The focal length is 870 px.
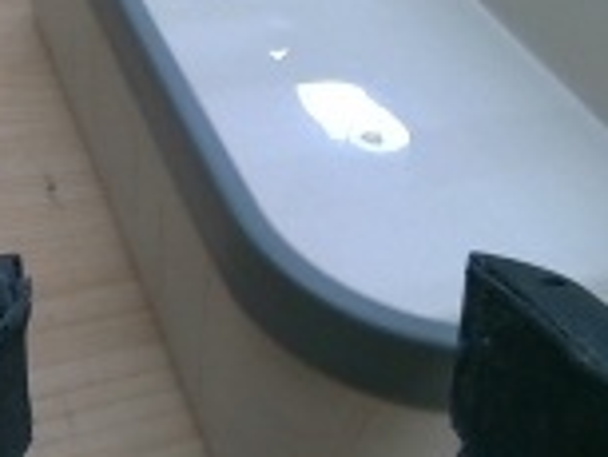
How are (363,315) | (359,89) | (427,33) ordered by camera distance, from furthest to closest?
1. (427,33)
2. (359,89)
3. (363,315)

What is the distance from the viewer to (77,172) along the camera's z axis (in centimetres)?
25.9

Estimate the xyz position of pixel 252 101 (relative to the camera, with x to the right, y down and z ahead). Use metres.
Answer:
(-0.019, -0.043, 0.297)

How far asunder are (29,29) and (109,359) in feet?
0.497

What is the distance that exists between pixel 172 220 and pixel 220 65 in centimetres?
13.7

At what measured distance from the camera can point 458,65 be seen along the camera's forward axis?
33.4 cm

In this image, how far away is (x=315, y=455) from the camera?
0.509 feet

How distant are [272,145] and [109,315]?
0.088m

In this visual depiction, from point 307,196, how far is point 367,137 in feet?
0.126

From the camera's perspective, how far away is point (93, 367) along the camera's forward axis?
21.0 centimetres

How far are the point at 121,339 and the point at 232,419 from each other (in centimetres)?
5.6

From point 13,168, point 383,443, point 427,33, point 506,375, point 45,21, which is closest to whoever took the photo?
point 506,375

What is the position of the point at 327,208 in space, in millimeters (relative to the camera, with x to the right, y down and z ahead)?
(6, -6, 266)

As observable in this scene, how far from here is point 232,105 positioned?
29.3 centimetres

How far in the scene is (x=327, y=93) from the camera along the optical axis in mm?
307

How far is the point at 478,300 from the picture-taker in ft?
0.322

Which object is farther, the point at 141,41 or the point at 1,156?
the point at 1,156

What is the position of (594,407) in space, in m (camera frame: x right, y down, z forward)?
(0.025, 0.016, 0.079)

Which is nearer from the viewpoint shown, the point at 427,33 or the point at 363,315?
the point at 363,315

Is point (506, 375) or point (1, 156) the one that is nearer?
point (506, 375)

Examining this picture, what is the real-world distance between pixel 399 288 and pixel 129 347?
0.079 meters

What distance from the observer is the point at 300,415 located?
0.490 feet

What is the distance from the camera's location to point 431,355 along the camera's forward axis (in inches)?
4.65
